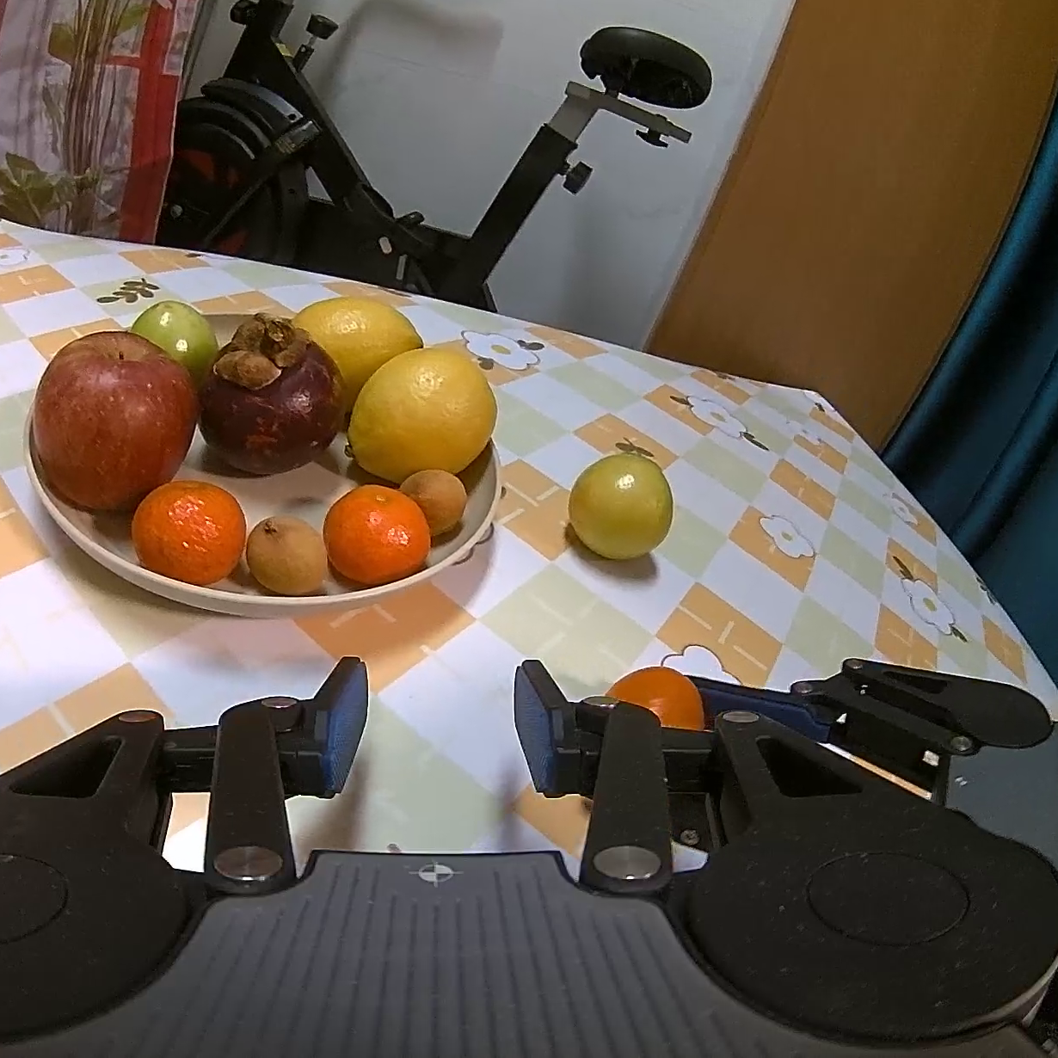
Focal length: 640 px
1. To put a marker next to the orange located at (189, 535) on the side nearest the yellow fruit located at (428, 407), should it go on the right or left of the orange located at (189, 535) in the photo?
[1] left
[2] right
[2] right
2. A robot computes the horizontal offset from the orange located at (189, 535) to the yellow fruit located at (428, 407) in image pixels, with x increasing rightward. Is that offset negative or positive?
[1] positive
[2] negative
[1] positive
